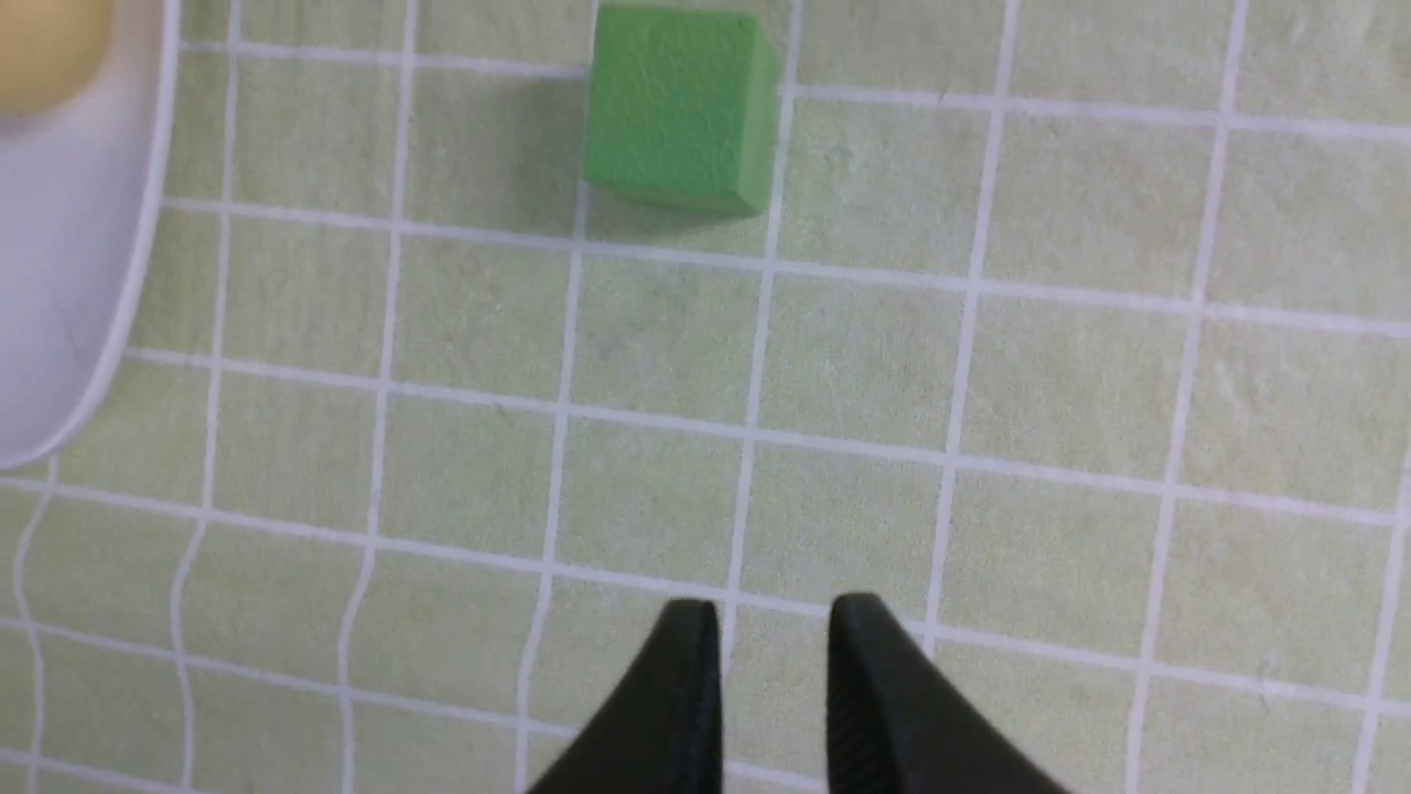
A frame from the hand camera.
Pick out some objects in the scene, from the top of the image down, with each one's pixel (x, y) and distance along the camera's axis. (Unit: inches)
- green block: [684, 104], 8.2 in
- white plate: [82, 180], 10.7 in

